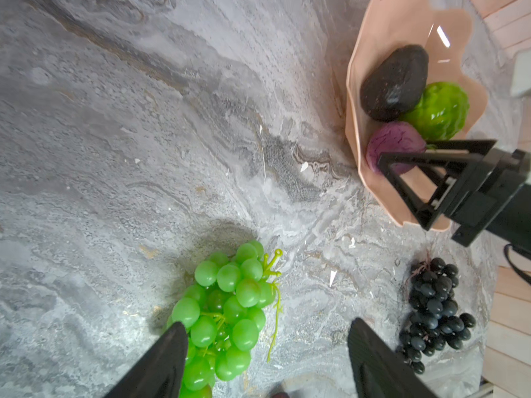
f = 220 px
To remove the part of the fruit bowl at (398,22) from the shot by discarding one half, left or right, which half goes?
right
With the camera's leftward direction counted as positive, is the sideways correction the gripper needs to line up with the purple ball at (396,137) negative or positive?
negative
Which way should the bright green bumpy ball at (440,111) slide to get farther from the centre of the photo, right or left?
right
